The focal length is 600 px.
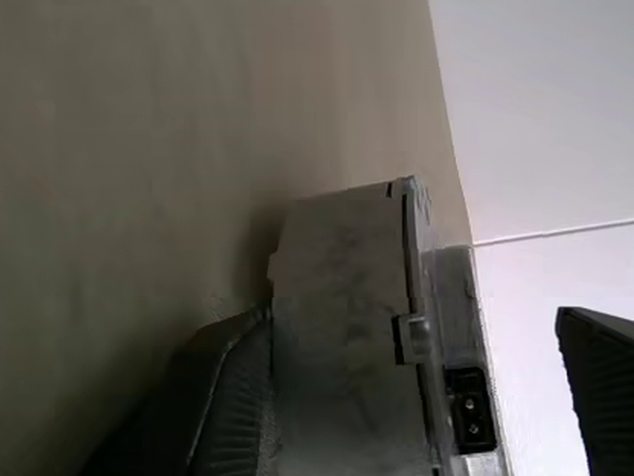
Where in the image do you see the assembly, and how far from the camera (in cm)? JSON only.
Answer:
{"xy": [372, 426], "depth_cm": 9.8}

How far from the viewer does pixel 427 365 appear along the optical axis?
9.8cm

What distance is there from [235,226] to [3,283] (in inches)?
2.19

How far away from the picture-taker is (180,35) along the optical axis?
0.11 meters

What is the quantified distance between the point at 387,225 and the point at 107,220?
51mm

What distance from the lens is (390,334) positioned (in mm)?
100

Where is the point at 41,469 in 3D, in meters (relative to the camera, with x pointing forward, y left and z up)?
(0.068, 0.031, -0.026)

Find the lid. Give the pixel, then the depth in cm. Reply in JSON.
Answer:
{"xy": [331, 409], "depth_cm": 10.0}

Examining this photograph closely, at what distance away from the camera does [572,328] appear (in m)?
0.10

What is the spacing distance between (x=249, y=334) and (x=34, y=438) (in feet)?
0.10

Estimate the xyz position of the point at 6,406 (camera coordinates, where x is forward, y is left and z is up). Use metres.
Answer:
(0.066, 0.034, -0.018)

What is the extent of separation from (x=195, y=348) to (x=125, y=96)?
0.04m

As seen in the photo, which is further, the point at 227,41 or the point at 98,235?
the point at 227,41

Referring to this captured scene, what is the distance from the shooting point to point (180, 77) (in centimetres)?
10.5

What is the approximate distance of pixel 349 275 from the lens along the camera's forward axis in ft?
0.35

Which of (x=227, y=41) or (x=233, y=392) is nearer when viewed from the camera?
(x=233, y=392)

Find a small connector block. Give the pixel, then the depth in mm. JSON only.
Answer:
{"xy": [468, 418], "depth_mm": 103}

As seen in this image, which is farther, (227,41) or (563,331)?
(227,41)

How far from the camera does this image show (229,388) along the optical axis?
7.4cm

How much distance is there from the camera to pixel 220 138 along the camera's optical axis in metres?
0.12
